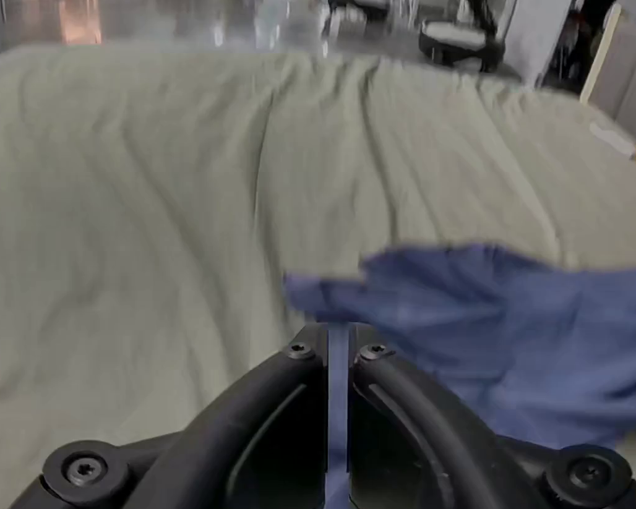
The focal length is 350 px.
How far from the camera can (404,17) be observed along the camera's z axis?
342.1cm

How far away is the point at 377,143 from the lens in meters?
0.517

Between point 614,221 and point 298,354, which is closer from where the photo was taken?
point 298,354

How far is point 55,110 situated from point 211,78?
31.3 cm

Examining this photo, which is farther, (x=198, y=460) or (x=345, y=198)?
(x=345, y=198)

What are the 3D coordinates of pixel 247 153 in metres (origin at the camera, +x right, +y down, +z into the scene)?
(-0.096, -0.133, 0.453)

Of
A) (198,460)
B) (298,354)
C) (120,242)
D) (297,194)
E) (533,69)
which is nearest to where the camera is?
(198,460)

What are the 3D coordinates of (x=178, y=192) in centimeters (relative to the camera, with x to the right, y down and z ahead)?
(-16.2, -6.6, 38.4)

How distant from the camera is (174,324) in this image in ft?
0.912

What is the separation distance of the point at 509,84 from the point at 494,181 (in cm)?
64.0

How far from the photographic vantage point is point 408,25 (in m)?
3.290

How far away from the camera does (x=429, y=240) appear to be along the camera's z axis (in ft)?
1.270

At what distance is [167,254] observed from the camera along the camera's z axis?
0.323m

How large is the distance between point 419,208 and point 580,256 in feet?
0.799

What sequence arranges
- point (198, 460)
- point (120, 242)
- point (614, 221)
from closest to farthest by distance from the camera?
1. point (198, 460)
2. point (120, 242)
3. point (614, 221)

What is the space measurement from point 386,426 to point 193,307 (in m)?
0.244

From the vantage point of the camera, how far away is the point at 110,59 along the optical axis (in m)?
0.651

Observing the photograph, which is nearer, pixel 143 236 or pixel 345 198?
pixel 143 236

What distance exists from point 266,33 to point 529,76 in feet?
7.692

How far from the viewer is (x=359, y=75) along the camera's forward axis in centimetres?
72.3

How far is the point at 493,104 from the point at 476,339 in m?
0.680

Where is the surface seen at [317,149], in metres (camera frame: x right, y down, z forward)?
(-0.001, -0.147, 0.481)

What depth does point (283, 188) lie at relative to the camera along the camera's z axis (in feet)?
1.353
